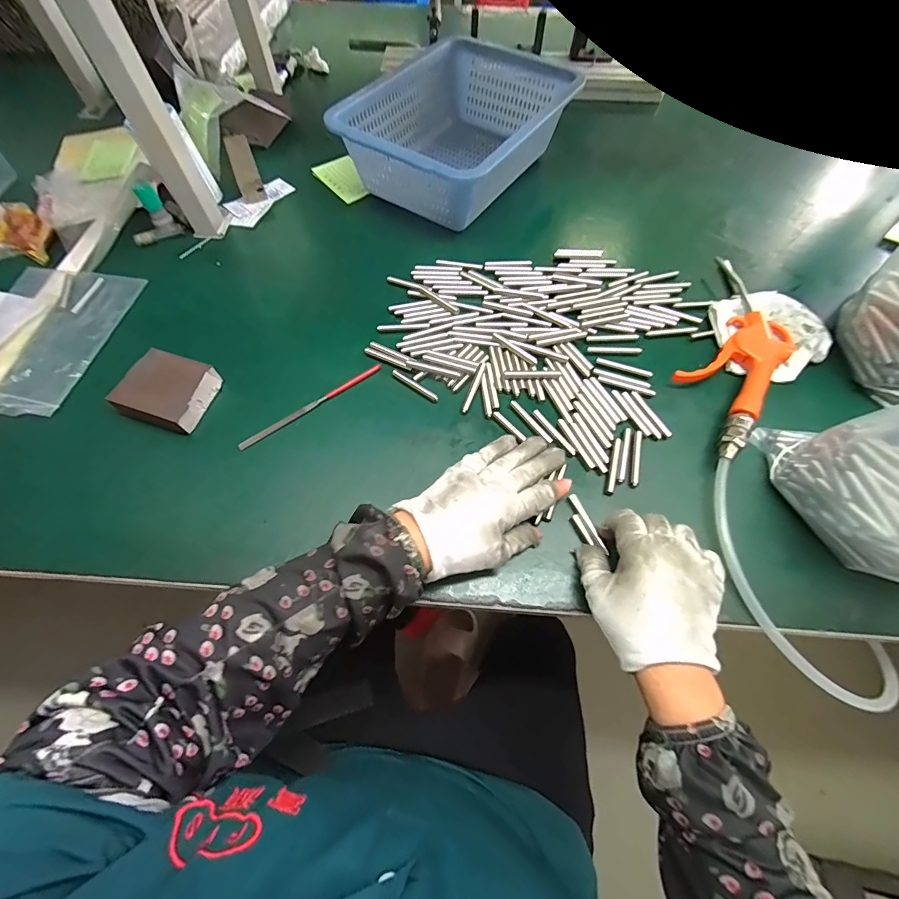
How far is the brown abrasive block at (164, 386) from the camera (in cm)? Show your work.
Edge pixels: (124, 375), (210, 405)
True span ≈ 9.0 cm
Span in the image = √((210 − 124)² + (405 − 375)²) = 91 px
Focal length ≈ 410 px
Distance = focal length × true span / span in the image = 410 × 9.0 / 91 = 40.5 cm
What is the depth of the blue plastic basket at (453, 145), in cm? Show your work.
Edge pixels: (374, 196), (526, 53)
True span ≈ 28.8 cm
Span in the image = √((526 − 374)² + (196 − 53)²) = 209 px
Distance = focal length × true span / span in the image = 410 × 28.8 / 209 = 56.5 cm
